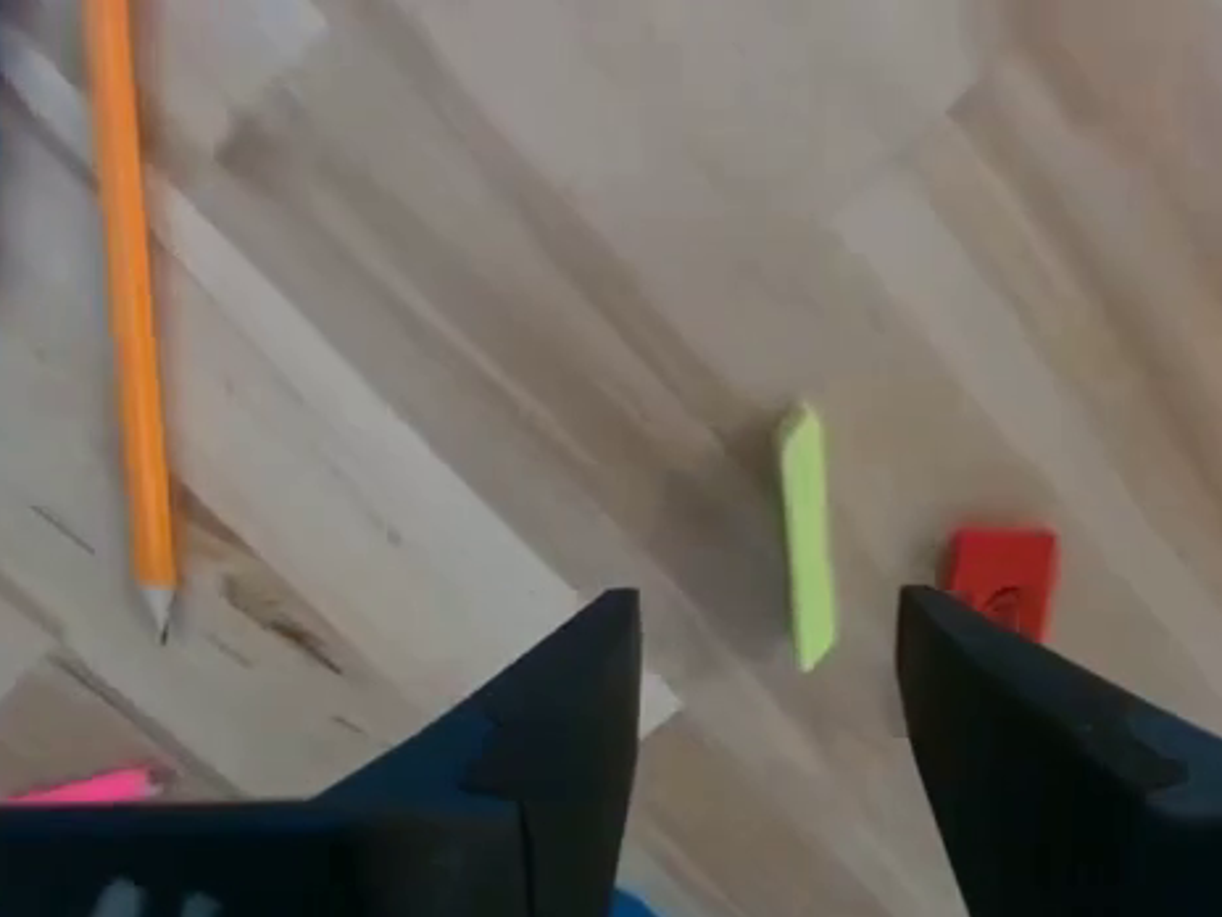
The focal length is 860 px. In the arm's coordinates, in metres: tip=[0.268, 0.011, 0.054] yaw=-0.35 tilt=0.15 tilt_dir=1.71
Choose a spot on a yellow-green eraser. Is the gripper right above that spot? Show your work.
Yellow-green eraser: pixel (809, 536)
Spot straight below the gripper: (774, 500)
Error right in the picture ~ 0.008 m
Error up in the picture ~ -0.007 m
Picture right, in the arm's axes = (cos(yaw), sin(yaw)) = (cos(-0.35), sin(-0.35)) = (0.939, -0.343)
Picture up, in the arm's axes = (-sin(yaw), cos(yaw)) = (0.343, 0.939)
Move = error right * picture right + error up * picture up = 0.008 * (0.939, -0.343) + (-0.007) * (0.343, 0.939) = (0.005, -0.009) m
Goal = tip + move = (0.268, 0.011) + (0.005, -0.009) = (0.273, 0.002) m
Distance to move = sqrt(0.005**2 + (-0.009)**2) = 0.010 m
Lined up (within 0.02 m)? 0.010 < 0.02, so yes
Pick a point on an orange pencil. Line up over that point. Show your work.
Orange pencil: pixel (132, 301)
Spot straight below the gripper: (774, 500)
Error right in the picture ~ -0.124 m
Error up in the picture ~ 0.039 m
Picture right, in the arm's axes = (cos(yaw), sin(yaw)) = (cos(-0.35), sin(-0.35)) = (0.939, -0.343)
Picture up, in the arm's axes = (-sin(yaw), cos(yaw)) = (0.343, 0.939)
Move = error right * picture right + error up * picture up = -0.124 * (0.939, -0.343) + 0.039 * (0.343, 0.939) = (-0.103, 0.079) m
Goal = tip + move = (0.268, 0.011) + (-0.103, 0.079) = (0.165, 0.090) m
Distance to move = sqrt((-0.103)**2 + 0.079**2) = 0.130 m
Lined up to begin with (within 0.02 m)? 0.130 >= 0.02, so no
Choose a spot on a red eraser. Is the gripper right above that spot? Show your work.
Red eraser: pixel (999, 578)
Spot straight below the gripper: (774, 500)
Error right in the picture ~ 0.046 m
Error up in the picture ~ -0.015 m
Picture right, in the arm's axes = (cos(yaw), sin(yaw)) = (cos(-0.35), sin(-0.35)) = (0.939, -0.343)
Picture up, in the arm's axes = (-sin(yaw), cos(yaw)) = (0.343, 0.939)
Move = error right * picture right + error up * picture up = 0.046 * (0.939, -0.343) + (-0.015) * (0.343, 0.939) = (0.038, -0.030) m
Goal = tip + move = (0.268, 0.011) + (0.038, -0.030) = (0.306, -0.019) m
Distance to move = sqrt(0.038**2 + (-0.030)**2) = 0.048 m
Lined up (within 0.02 m)? 0.048 >= 0.02, so no
